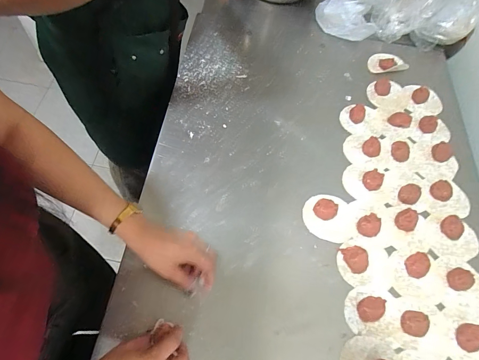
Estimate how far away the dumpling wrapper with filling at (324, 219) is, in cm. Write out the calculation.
Edges: (302, 218), (352, 218)
Physical size ≈ 8.5 cm
Size in pixels = 352 − 302 = 50 px
Focal length ≈ 310 px
Depth = focal length × physical size ÷ size in pixels = 310 × 8.5 ÷ 50 = 52.7 cm
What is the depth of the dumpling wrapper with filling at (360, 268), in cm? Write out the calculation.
Edges: (336, 265), (388, 265)
Physical size ≈ 8.2 cm
Size in pixels = 388 − 336 = 52 px
Depth = focal length × physical size ÷ size in pixels = 310 × 8.2 ÷ 52 = 48.9 cm
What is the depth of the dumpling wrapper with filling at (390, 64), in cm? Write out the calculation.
Edges: (367, 68), (407, 64)
Physical size ≈ 9.3 cm
Size in pixels = √((407 − 367)² + (68 − 64)²) = 40 px
Depth = focal length × physical size ÷ size in pixels = 310 × 9.3 ÷ 40 = 72.1 cm
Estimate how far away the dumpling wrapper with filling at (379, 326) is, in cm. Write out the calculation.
Edges: (350, 291), (399, 347)
Physical size ≈ 10.9 cm
Size in pixels = √((399 − 350)² + (347 − 291)²) = 74 px
Depth = focal length × physical size ÷ size in pixels = 310 × 10.9 ÷ 74 = 45.7 cm
